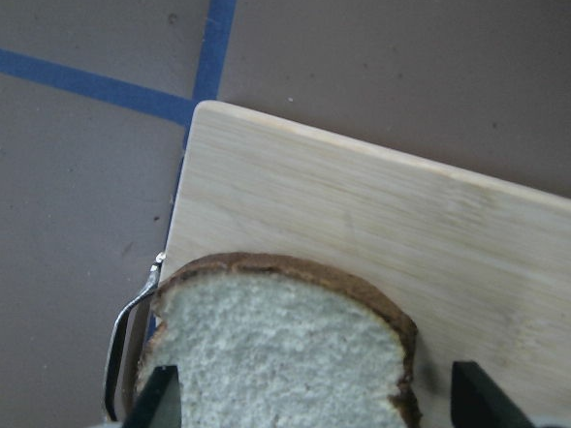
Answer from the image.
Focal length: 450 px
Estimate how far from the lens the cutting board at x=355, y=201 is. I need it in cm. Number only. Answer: 14.8
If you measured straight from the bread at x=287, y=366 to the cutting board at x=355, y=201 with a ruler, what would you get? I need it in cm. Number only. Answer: 6.0
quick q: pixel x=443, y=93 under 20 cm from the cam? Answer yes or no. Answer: Yes
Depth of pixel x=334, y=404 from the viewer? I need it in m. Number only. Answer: 0.149
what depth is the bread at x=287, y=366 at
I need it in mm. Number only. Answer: 152
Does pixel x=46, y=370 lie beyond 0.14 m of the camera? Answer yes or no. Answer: Yes
